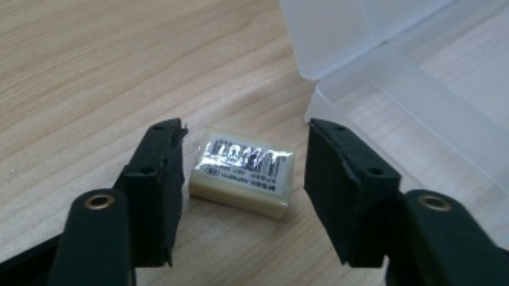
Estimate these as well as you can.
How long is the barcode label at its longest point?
2.7 cm
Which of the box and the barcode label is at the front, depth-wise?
the barcode label
